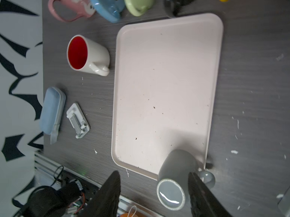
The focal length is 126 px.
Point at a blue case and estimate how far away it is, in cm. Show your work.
Position in the image: (52, 111)
Edge pixels: (47, 134), (57, 87)
Apparent size = √((57 − 47)² + (134 − 87)²) = 48 px
Real size ≈ 17.8 cm
Depth = focal length × real size / apparent size = 126 × 17.8 / 48 = 46.7 cm
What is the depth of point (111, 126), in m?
0.402
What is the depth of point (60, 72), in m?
0.489
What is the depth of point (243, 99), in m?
0.258
